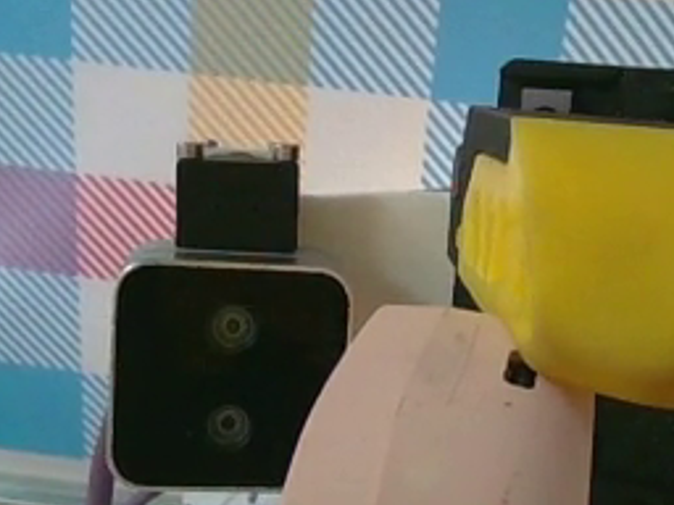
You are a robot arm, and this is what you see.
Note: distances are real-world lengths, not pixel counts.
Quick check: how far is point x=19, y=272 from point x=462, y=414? about 79.6 cm
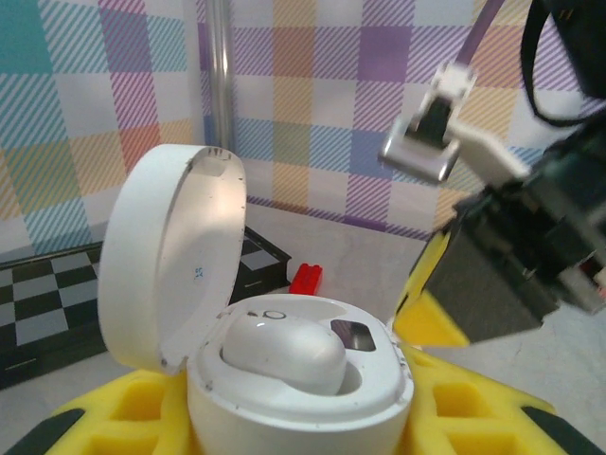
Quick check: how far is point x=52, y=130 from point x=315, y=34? about 47.0 cm
